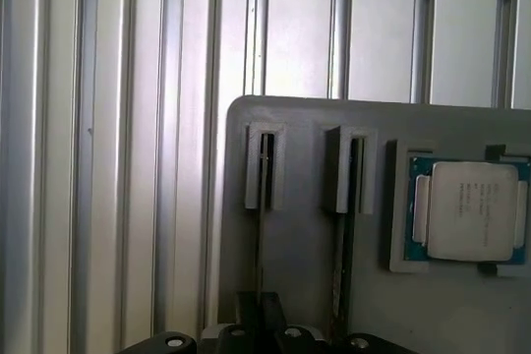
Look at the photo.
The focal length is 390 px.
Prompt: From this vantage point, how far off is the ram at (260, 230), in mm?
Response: Looks like 170 mm.

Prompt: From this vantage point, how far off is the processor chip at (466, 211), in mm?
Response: Looks like 163 mm.

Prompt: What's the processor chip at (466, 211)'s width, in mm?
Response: It's about 38 mm across.

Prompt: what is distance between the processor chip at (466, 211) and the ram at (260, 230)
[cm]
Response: roughly 8.8 cm

